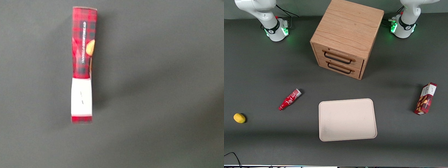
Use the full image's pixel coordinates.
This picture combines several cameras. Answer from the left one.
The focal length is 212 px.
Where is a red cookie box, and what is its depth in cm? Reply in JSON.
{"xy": [82, 63], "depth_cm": 37.0}
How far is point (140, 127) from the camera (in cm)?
55.1
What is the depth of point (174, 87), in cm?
52.2
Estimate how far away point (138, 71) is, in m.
0.495
